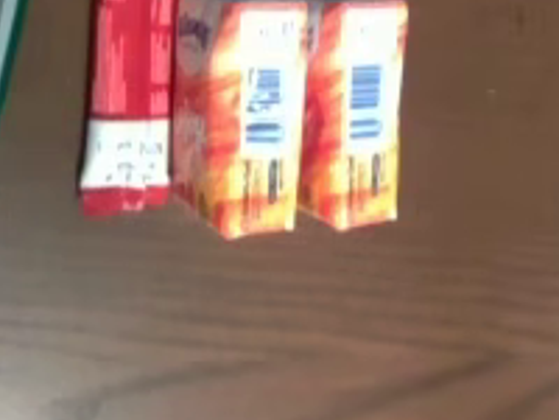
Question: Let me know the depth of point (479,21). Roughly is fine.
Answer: 37 centimeters.

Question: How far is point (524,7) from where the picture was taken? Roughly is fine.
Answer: Close to 37 centimeters.

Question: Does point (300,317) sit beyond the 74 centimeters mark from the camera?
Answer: no

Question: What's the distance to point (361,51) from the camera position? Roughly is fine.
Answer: Approximately 29 centimeters.

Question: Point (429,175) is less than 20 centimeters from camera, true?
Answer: no

